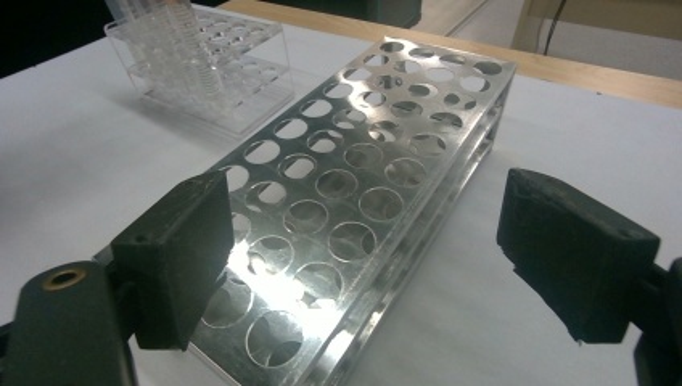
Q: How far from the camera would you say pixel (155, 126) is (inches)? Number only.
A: 13.2
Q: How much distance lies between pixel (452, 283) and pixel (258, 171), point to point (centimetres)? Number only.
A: 12.9
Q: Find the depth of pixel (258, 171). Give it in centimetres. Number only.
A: 17.4
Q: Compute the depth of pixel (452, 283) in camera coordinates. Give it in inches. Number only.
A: 8.1
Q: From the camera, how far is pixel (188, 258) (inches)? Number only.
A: 2.9
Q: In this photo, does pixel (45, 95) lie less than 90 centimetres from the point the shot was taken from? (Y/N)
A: Y
